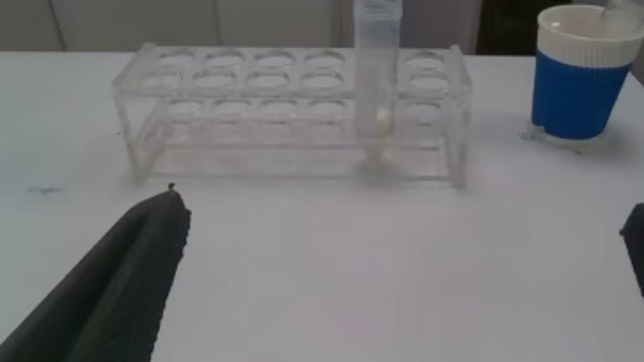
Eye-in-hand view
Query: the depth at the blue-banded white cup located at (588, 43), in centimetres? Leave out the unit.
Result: 39.7
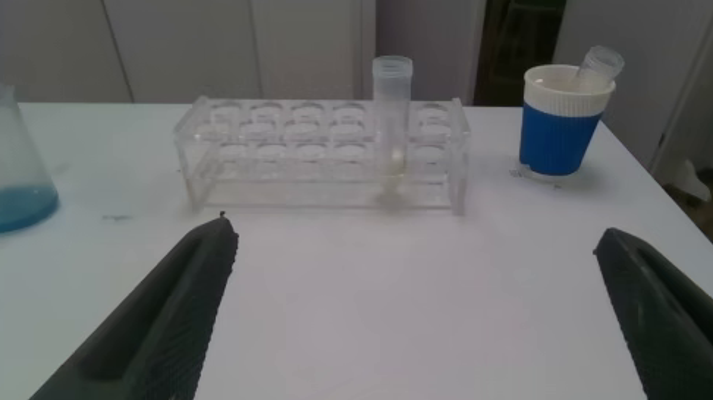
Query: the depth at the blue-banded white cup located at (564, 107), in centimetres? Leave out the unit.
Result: 40.5
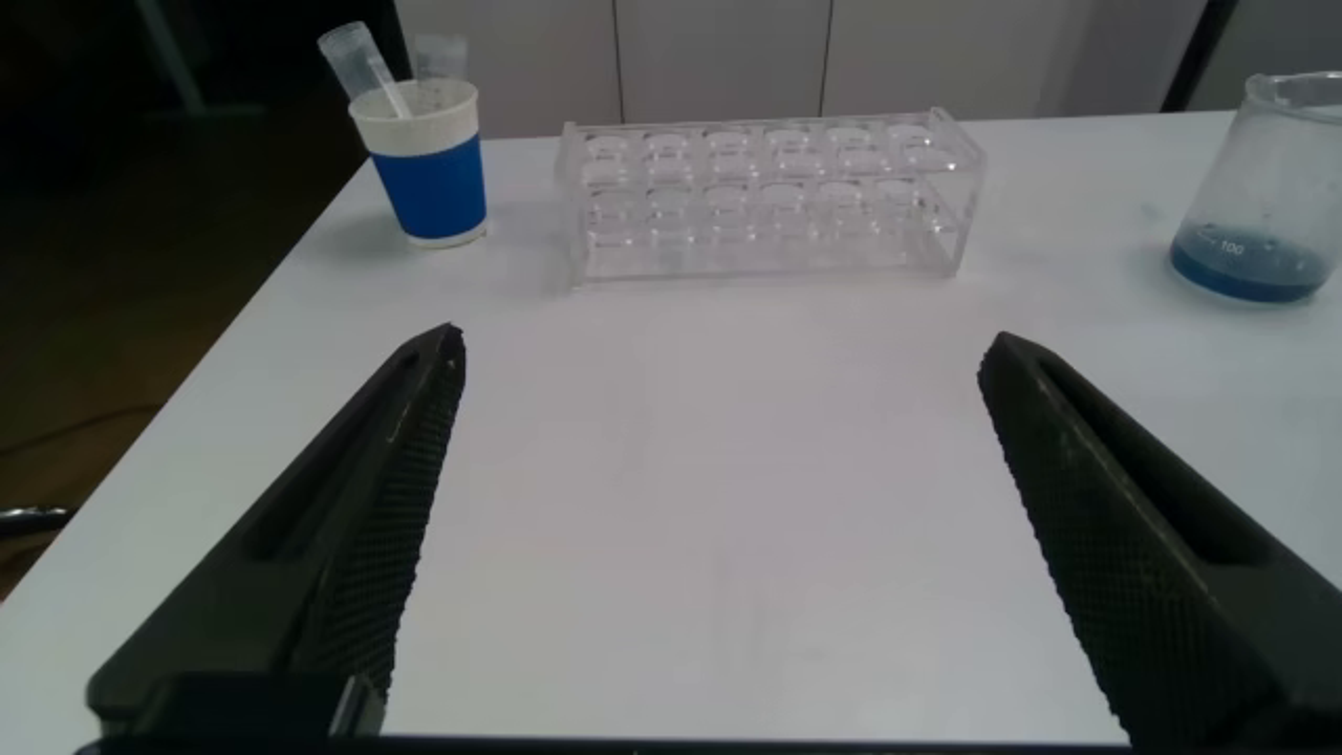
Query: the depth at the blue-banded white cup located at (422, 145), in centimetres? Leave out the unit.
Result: 40.6
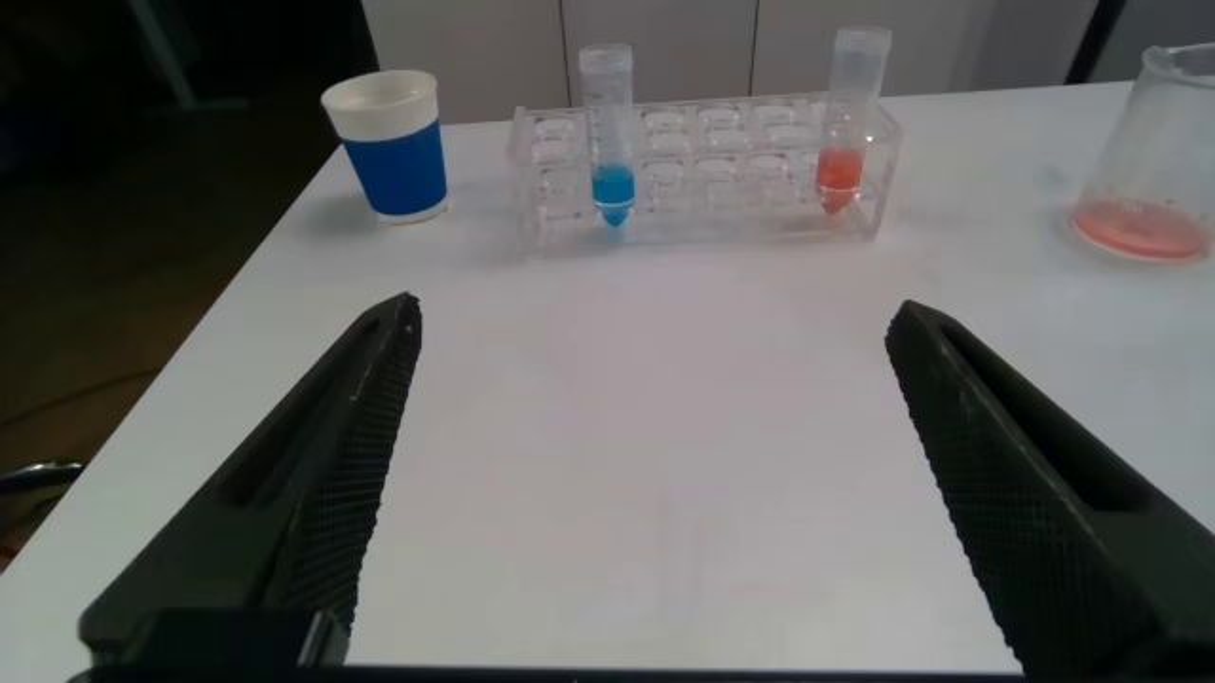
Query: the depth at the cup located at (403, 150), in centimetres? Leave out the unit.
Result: 42.1
